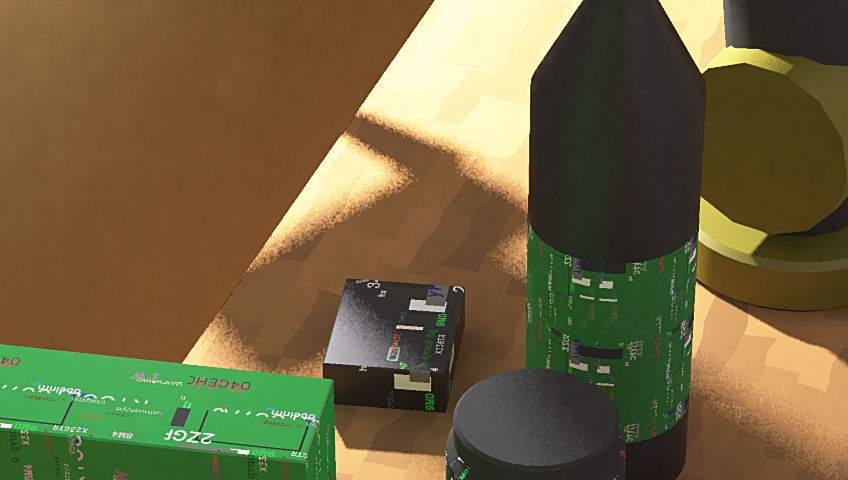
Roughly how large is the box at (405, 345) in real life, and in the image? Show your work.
Actual size ~ 7.2 cm
Opposite edges: (329, 340), (458, 350)
Size in pixels = sqrt((458 - 329)**2 + (350 - 340)**2) = 129 px
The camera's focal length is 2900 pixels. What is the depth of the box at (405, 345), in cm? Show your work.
Depth = focal length * actual size / size in pixels = 2900 * 7.2 / 129 = 161.9 cm
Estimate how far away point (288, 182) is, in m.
2.585
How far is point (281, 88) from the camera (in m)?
2.522
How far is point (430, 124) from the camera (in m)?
1.854
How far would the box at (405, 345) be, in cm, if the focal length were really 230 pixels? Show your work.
Depth = focal length * actual size / size in pixels = 230 * 7.2 / 129 = 12.8 cm
